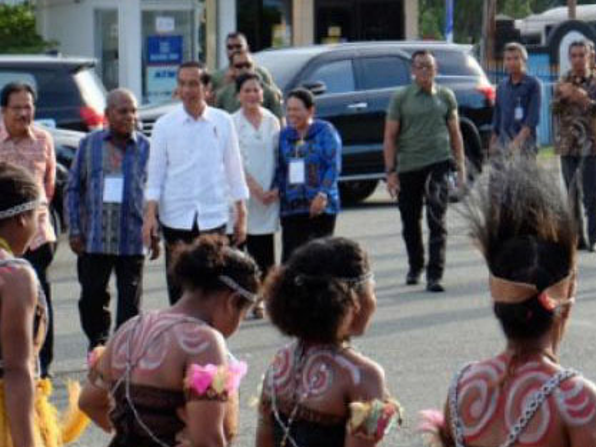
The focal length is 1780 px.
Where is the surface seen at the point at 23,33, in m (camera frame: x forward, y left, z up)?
(35.12, 5.43, 3.76)

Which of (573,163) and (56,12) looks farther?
(56,12)

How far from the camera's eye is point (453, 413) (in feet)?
14.0

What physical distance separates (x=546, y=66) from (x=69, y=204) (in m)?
24.5

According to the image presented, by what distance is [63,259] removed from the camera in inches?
649

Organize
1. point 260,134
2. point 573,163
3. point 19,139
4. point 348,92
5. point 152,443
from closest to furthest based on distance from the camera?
point 152,443 → point 19,139 → point 260,134 → point 573,163 → point 348,92

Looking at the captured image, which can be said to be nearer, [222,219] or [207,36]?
[222,219]

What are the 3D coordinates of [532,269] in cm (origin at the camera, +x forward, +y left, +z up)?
(418, -55, -11)

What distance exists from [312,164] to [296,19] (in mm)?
31567

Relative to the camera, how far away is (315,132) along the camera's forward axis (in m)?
12.5

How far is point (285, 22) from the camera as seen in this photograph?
43469 millimetres

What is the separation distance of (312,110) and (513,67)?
3477 millimetres

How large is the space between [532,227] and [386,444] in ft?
15.6

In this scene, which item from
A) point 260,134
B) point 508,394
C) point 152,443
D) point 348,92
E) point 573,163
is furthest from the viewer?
point 348,92

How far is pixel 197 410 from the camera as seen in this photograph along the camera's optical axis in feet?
16.2

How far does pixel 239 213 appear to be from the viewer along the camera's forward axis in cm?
1153

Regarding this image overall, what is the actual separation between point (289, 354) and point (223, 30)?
104 ft

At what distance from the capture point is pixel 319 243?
4.87 metres

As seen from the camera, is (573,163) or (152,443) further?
(573,163)

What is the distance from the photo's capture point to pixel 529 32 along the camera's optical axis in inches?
1962

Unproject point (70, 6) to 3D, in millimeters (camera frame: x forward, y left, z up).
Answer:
(35305, 4514, 4317)

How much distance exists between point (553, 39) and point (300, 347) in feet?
95.1

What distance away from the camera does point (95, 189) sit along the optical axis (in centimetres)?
1063
